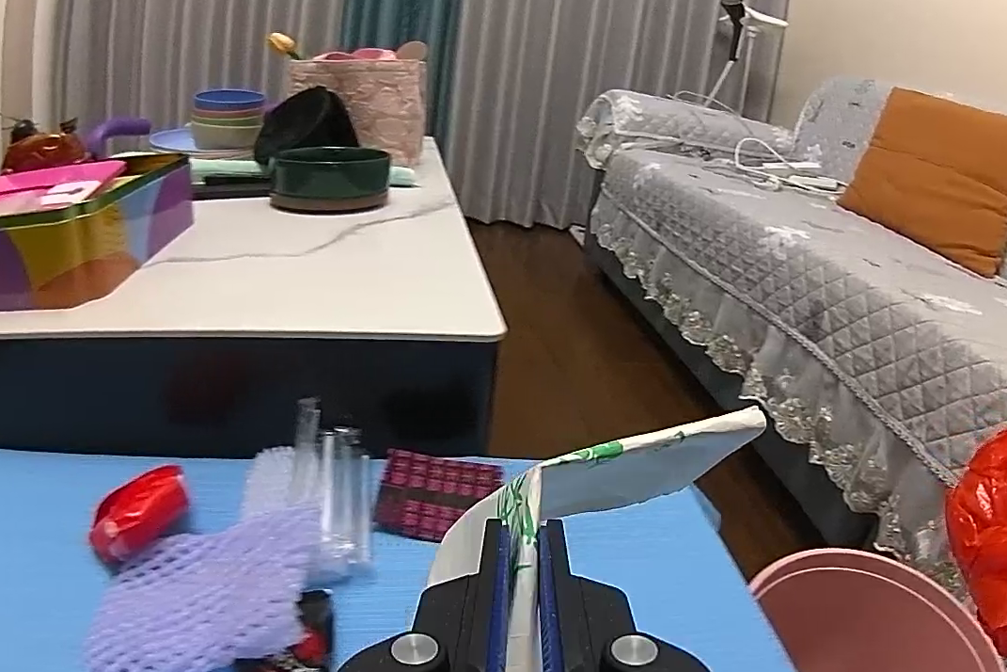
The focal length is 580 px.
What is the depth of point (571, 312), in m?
1.505
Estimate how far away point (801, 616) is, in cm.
41.7
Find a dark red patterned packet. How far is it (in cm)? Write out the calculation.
Pixel: (423, 493)
Edges: (432, 541), (445, 458)
Size in the image = sqrt((445 - 432)^2 + (541 - 458)^2) = 84 px
Actual size ≈ 5.0 cm
Distance = focal length * actual size / size in the image = 580 * 5.0 / 84 = 34.5 cm
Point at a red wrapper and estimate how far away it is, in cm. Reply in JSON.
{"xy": [151, 502], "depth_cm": 26.3}
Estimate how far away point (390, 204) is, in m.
0.636
